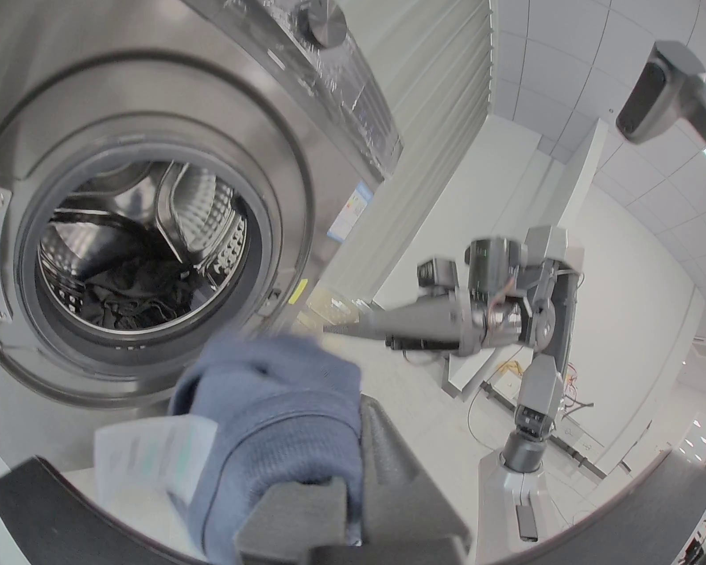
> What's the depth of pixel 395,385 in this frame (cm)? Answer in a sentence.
The distance between the lens and pixel 395,385 is 138.4 centimetres.
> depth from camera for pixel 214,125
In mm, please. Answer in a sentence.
Looking through the camera, pixel 214,125 is about 168 millimetres away.
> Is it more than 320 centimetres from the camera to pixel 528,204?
no
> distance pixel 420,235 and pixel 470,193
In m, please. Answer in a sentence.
distance from pixel 420,235 to pixel 470,193 is roughly 0.777 metres
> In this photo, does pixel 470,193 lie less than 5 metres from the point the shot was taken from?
yes
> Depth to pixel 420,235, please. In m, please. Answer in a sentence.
The estimated depth of pixel 420,235 from the camera is 2.554 metres.
